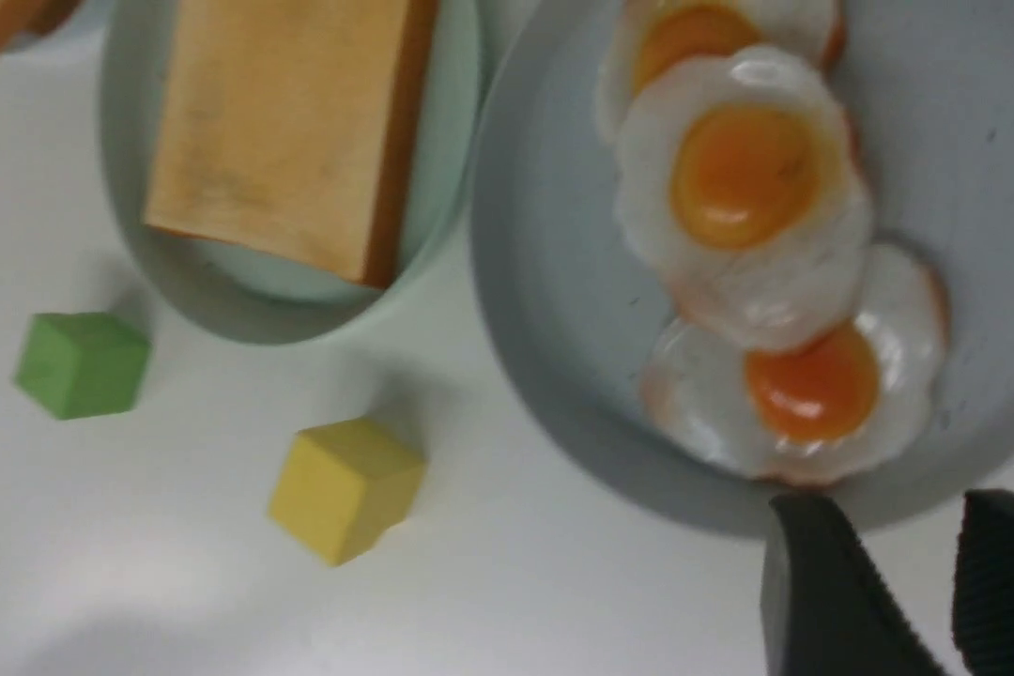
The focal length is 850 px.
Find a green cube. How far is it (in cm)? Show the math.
Location: (84, 360)
Opposite edges: (66, 419), (98, 313)
Apparent size = √((98 - 66)² + (419 - 313)²) = 111 px
True size ≈ 4.9 cm
Depth = focal length × true size / apparent size = 850 × 4.9 / 111 = 37.5 cm
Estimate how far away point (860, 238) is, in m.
0.23
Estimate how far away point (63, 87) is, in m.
0.40
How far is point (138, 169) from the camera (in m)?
0.37
